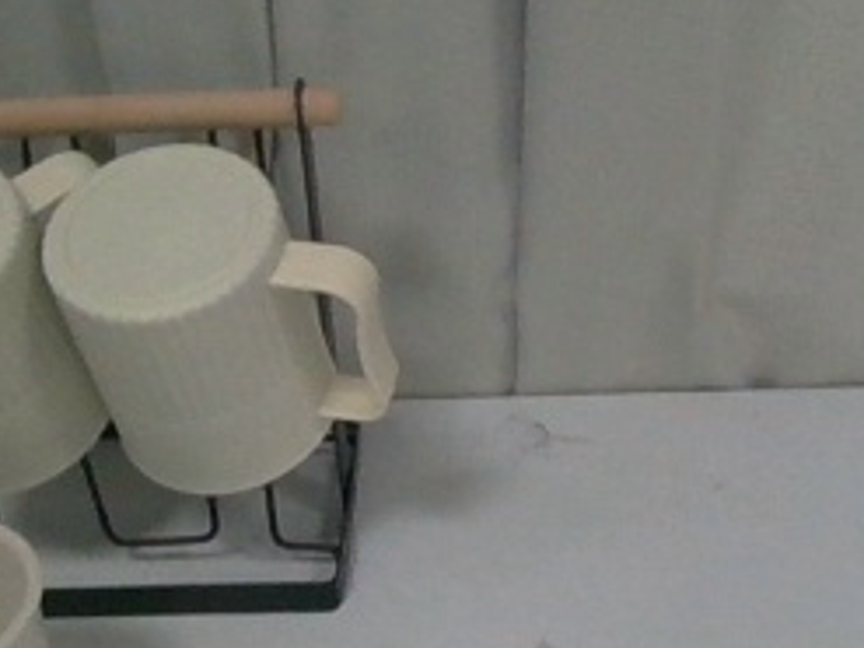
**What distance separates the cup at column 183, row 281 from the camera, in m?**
0.423 meters

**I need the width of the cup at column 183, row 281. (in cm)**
8.9 centimeters

